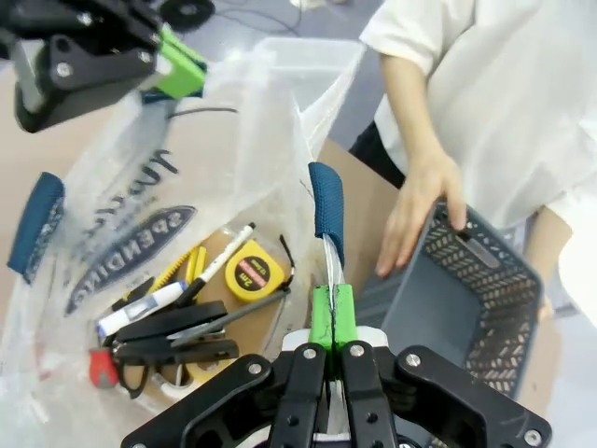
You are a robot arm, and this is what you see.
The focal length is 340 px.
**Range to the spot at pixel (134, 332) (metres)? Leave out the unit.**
0.302

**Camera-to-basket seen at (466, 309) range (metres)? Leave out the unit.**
0.517

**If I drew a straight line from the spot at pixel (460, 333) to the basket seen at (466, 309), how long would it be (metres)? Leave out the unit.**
0.045

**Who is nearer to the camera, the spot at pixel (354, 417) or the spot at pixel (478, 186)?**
spot at pixel (354, 417)

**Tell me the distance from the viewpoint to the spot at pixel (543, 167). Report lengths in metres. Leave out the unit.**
0.430

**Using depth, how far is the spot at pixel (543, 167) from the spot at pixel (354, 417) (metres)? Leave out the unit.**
0.526

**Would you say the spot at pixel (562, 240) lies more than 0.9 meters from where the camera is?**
no

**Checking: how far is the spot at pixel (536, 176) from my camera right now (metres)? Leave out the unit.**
0.445

